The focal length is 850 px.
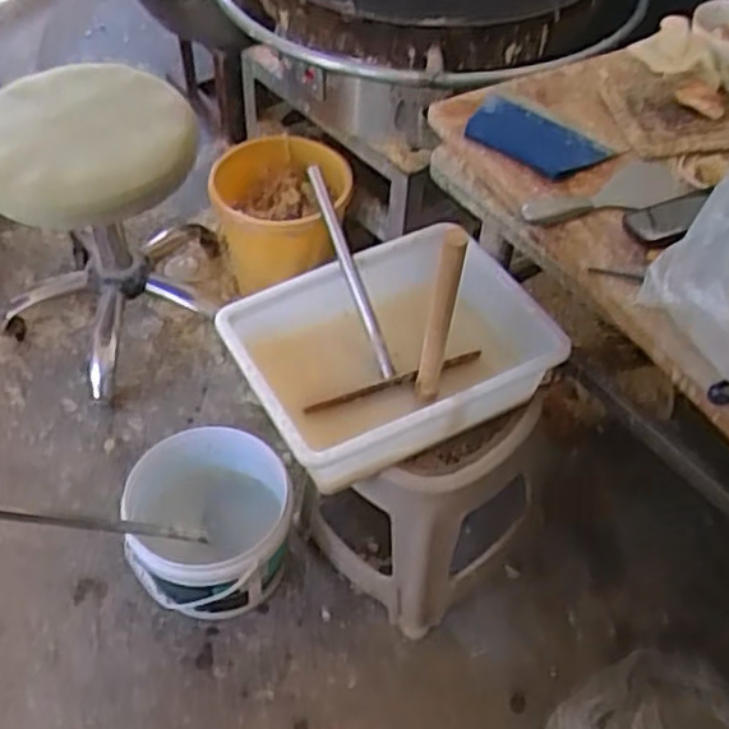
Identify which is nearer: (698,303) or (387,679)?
(698,303)

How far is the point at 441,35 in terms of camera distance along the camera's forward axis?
44.02 inches

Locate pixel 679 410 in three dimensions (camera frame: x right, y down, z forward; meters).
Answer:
(0.503, 0.073, 1.361)

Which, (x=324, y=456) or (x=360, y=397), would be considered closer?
(x=324, y=456)

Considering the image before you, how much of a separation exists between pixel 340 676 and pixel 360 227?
0.762 m

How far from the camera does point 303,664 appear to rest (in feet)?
3.914

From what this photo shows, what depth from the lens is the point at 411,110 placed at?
1.237 metres

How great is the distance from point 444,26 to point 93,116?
1.719 feet

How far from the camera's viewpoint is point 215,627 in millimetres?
1212

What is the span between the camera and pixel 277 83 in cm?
143.3

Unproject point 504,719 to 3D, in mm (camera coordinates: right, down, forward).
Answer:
(189, 478, 1141)

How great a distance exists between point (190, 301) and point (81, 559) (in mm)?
462

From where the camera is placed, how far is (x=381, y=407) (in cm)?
102.3

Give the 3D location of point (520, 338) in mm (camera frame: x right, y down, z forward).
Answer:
(185, -30, 1012)

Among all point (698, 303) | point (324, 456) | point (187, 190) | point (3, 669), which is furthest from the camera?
point (187, 190)

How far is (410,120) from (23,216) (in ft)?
1.868

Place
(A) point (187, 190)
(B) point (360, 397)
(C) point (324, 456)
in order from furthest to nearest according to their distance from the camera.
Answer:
(A) point (187, 190) > (B) point (360, 397) > (C) point (324, 456)

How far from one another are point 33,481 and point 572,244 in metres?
0.963

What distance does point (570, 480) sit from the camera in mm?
1397

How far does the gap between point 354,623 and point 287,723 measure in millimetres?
160

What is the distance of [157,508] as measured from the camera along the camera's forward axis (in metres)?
1.258

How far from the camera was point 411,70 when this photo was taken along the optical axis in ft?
3.788

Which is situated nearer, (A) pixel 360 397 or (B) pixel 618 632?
(A) pixel 360 397
